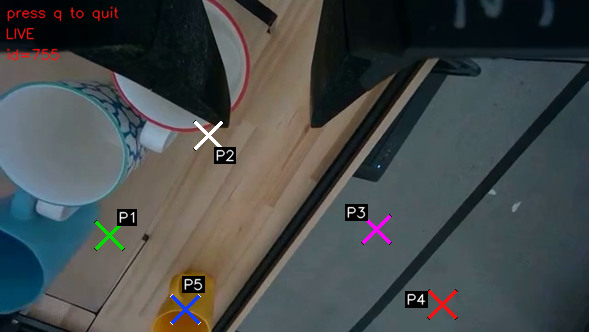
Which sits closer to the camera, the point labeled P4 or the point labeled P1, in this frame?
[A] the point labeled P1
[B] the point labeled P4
A
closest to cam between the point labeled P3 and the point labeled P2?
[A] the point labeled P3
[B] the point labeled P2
B
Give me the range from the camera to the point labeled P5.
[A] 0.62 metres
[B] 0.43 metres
B
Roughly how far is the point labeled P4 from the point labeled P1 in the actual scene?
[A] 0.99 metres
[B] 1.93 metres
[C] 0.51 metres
B
